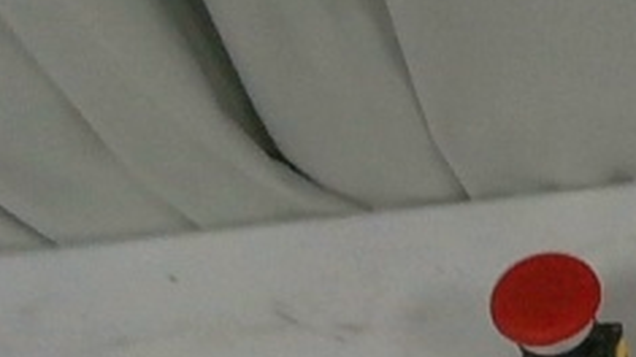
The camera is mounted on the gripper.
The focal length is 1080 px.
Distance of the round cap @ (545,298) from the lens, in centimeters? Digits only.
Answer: 36.2
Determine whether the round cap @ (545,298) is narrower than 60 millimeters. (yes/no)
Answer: Yes
